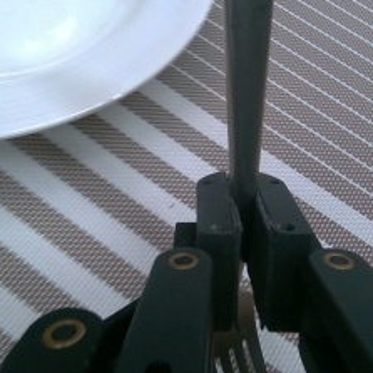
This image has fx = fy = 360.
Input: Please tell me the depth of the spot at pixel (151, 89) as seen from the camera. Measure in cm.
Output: 17.9 cm
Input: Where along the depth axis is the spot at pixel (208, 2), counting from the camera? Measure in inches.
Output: 6.1 in
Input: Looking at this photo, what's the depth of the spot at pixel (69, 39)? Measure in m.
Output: 0.175 m
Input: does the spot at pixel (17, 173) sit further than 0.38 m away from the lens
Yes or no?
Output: No
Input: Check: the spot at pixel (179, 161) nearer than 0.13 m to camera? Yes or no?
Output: No
